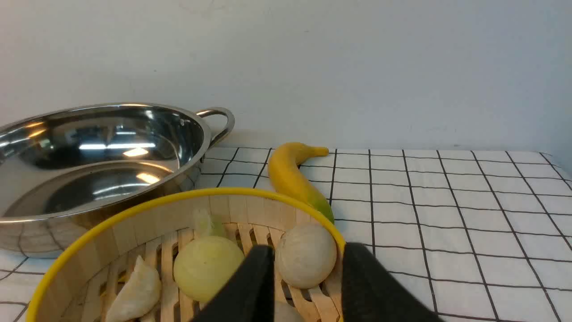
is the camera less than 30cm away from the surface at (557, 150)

No.

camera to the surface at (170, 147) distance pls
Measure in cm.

About 55.1cm from the camera.

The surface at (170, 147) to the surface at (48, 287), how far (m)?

Best guess: 0.288m.

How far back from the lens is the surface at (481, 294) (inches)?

It's about 13.6in away.

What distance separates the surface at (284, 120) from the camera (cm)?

58.7cm.

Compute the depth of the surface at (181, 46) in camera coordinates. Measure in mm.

I'd say 548mm.

